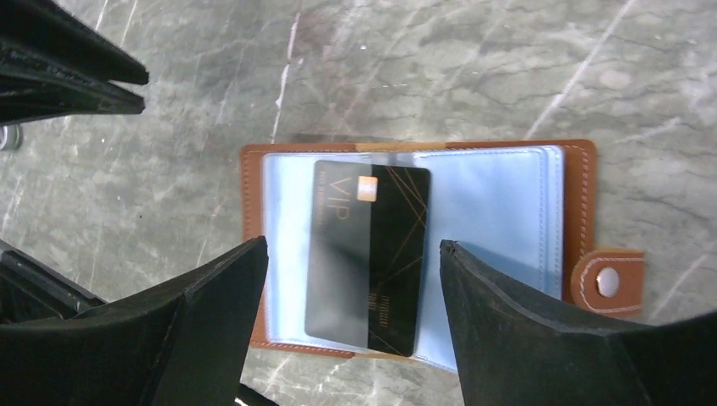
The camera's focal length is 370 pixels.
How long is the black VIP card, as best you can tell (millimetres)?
Roughly 85mm
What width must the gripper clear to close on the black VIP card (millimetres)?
Roughly 52mm
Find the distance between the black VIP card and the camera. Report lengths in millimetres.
Roughly 165mm
